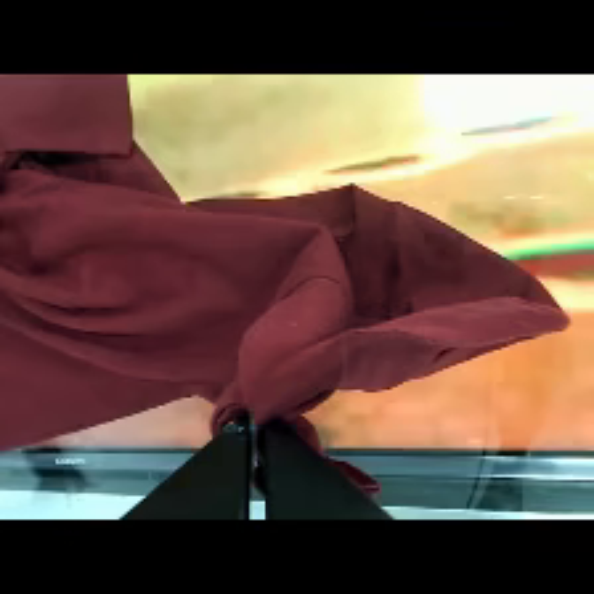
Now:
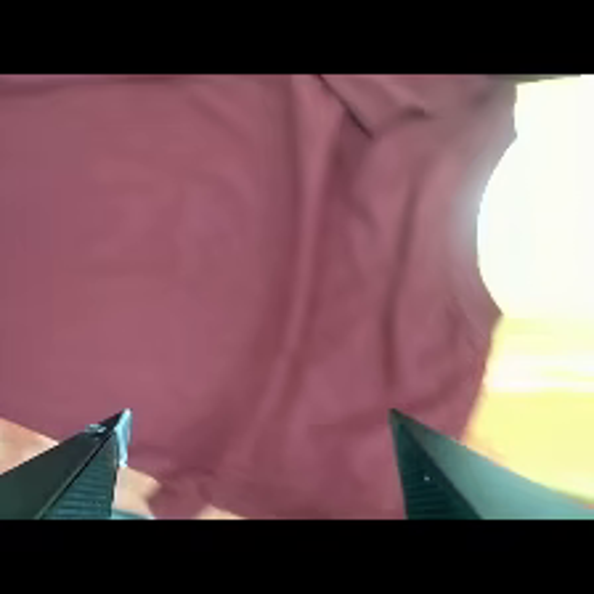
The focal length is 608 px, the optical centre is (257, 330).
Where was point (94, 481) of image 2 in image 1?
on the gripper
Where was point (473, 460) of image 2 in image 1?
on the gripper
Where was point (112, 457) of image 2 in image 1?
on the gripper
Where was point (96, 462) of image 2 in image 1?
on the gripper
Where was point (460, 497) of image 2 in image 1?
on the gripper
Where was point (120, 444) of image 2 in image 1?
on the gripper
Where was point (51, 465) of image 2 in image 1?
on the gripper
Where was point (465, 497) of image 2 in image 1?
on the gripper
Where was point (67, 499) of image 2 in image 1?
on the gripper
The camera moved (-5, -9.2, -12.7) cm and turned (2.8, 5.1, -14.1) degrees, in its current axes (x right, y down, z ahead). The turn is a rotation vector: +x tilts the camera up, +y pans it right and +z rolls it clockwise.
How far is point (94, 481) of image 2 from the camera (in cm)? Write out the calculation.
In image 1: it moves with the camera, so can't triangulate
Depth by eye: about 16.5 cm
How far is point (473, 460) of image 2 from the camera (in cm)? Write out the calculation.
In image 1: it moves with the camera, so can't triangulate
Depth by eye: about 15.5 cm
